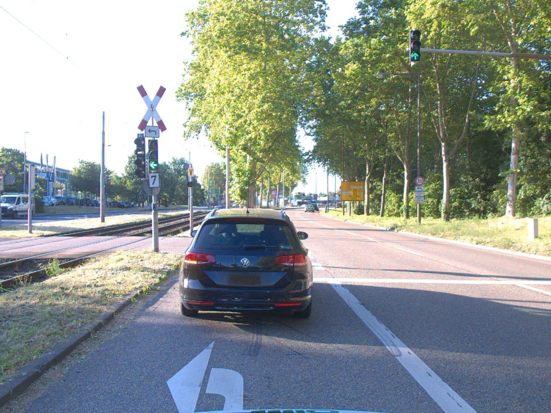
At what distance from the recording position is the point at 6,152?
71.8m

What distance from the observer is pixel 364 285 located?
10888mm

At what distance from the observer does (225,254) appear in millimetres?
6584

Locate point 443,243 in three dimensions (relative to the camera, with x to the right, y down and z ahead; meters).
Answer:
(7.24, 1.54, 24.19)

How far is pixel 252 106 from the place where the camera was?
36.3 metres

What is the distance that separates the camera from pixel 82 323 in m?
6.53

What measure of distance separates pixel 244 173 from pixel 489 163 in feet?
77.3

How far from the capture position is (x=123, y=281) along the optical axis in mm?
9826

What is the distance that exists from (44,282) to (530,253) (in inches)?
615

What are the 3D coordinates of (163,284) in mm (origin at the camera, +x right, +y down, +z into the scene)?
(-2103, 1401, 10411)

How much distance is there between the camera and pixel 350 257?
16567 mm

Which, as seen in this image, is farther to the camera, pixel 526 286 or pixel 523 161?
pixel 523 161

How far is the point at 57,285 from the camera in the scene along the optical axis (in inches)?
371

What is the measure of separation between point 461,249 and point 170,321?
16112 millimetres

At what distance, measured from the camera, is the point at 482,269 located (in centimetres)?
1398

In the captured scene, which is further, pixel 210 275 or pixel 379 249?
pixel 379 249

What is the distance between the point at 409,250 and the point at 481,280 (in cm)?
827

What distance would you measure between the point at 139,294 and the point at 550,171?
40.6 meters

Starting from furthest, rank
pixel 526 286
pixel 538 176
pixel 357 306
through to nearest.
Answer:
pixel 538 176 > pixel 526 286 > pixel 357 306

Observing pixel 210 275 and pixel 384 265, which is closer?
pixel 210 275

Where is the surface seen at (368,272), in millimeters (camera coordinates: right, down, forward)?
(2171, 1468, 13001)

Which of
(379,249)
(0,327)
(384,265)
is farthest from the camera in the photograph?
(379,249)

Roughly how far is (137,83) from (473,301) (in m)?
10.3
